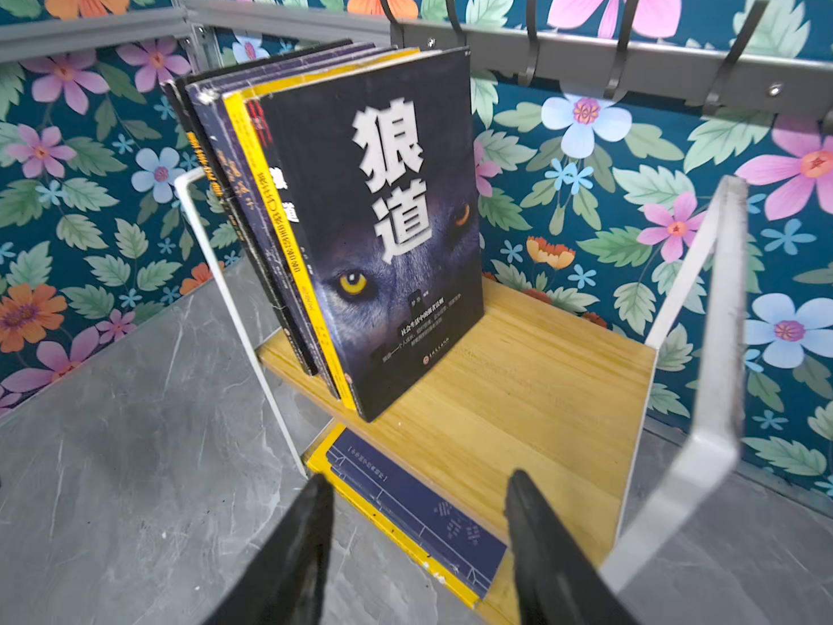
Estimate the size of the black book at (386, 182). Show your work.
Actual size ≈ 21.3 cm
Endpoints: (344, 71), (451, 348)
Size in the image = √((451 - 344)² + (348 - 71)²) = 297 px
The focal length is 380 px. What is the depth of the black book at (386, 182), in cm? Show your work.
Depth = focal length · actual size / size in the image = 380 · 21.3 / 297 = 27.3 cm
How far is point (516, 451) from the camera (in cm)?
26.6
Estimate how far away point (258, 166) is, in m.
0.20
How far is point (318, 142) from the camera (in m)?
0.20
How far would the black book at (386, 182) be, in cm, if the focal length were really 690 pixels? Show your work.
Depth = focal length · actual size / size in the image = 690 · 21.3 / 297 = 49.5 cm
